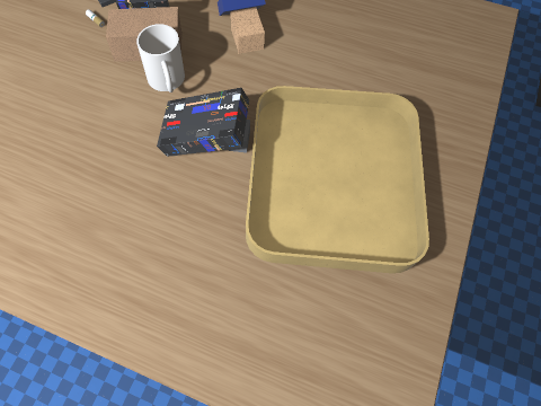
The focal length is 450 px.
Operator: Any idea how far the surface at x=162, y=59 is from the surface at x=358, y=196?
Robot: about 43.4cm
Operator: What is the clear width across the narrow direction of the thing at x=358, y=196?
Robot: about 28.7cm
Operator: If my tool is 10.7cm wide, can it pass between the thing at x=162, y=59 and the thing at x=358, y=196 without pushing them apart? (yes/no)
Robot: yes
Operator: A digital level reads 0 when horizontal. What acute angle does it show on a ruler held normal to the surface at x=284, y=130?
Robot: about 90°
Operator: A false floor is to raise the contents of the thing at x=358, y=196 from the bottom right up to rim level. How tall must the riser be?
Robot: about 3.9cm
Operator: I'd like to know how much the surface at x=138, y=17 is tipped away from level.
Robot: about 0°
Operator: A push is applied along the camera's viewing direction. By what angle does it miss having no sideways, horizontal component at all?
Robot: about 25°
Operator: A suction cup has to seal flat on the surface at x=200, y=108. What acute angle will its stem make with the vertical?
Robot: about 24°
